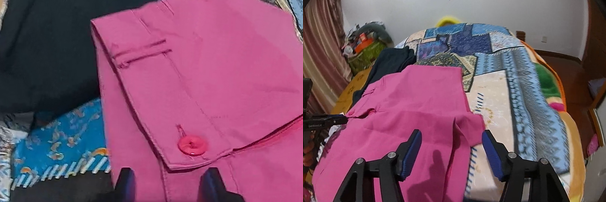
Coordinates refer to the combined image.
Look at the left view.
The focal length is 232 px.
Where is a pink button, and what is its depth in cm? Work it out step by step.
Location: (192, 146)
Opposite edges: (178, 141), (206, 150)
Size in pixels = sqrt((206 - 178)^2 + (150 - 141)^2) = 29 px
Real size: about 1.7 cm
Depth = focal length * real size / size in pixels = 232 * 1.7 / 29 = 13.6 cm
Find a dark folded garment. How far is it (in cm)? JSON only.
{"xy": [63, 25], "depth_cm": 23.1}
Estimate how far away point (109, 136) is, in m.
0.14
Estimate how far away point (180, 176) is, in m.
0.12
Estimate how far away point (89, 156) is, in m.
0.17
